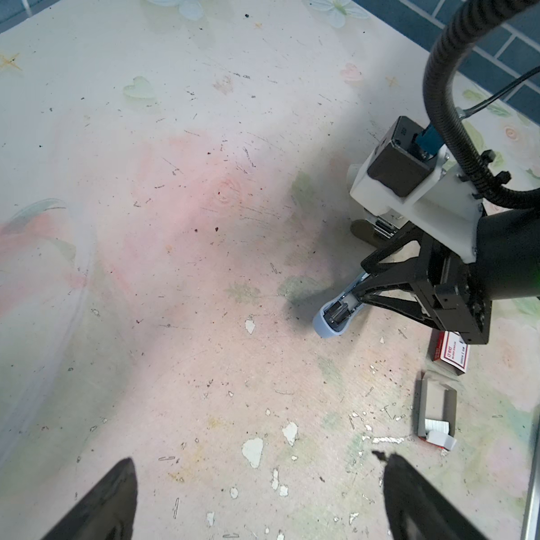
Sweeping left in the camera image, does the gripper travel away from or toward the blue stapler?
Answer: away from
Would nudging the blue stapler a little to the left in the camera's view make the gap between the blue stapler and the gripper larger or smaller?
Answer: smaller
